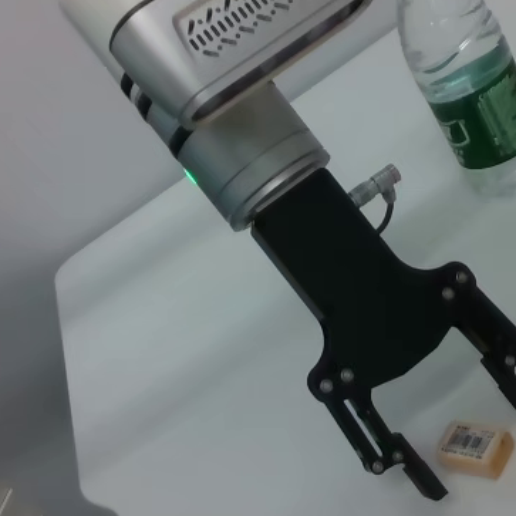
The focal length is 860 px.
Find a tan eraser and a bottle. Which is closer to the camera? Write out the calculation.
Tan eraser: at (475, 447), depth ≈ 40.3 cm
Bottle: at (465, 77), depth ≈ 52.6 cm
Compare the depths: 40.3 < 52.6
Closer: tan eraser
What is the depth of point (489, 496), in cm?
39.5
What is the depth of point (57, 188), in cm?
89.3
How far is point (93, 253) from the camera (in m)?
0.89
